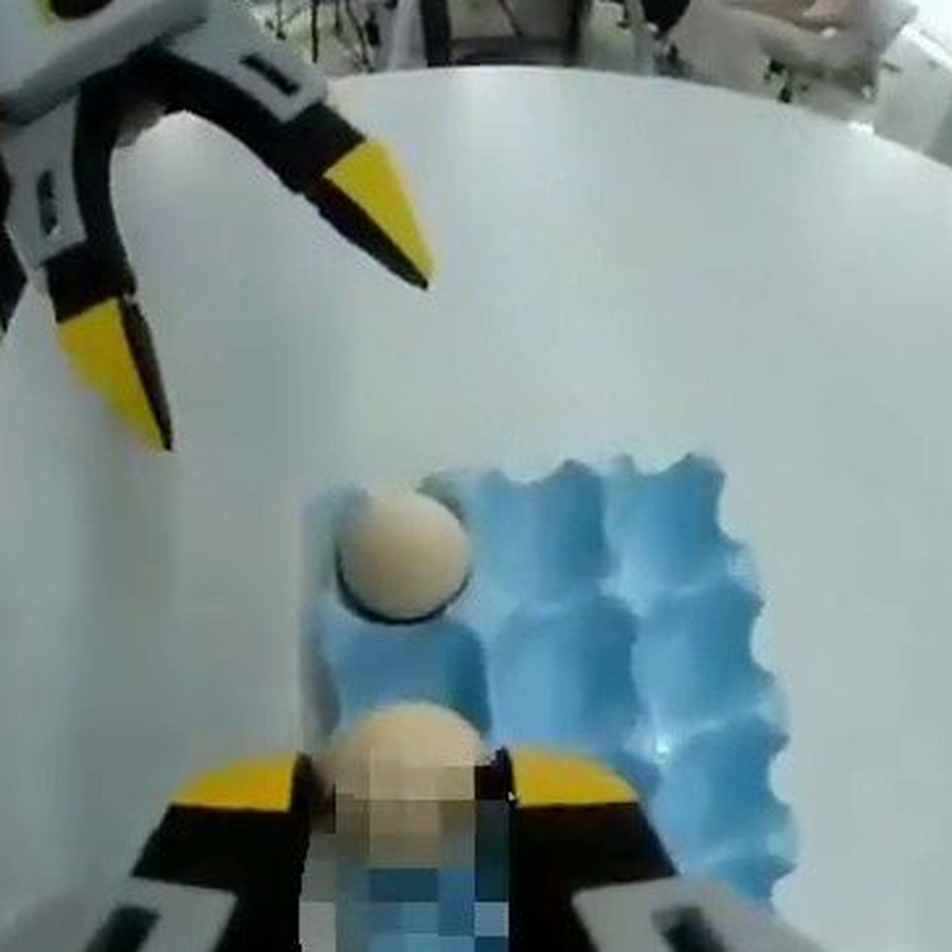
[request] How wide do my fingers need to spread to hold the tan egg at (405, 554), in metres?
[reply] approximately 0.039 m
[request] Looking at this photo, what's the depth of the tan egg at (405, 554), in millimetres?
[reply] approximately 157 mm
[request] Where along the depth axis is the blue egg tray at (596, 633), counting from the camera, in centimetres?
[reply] approximately 16.0 cm
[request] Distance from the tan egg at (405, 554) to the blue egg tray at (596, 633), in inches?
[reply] approximately 2.6 in
